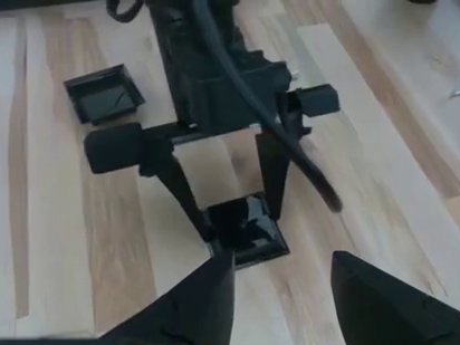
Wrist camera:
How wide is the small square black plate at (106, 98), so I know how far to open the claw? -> I'd put it at 6.2 cm.
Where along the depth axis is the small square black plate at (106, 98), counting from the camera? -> Looks like 36.4 cm.
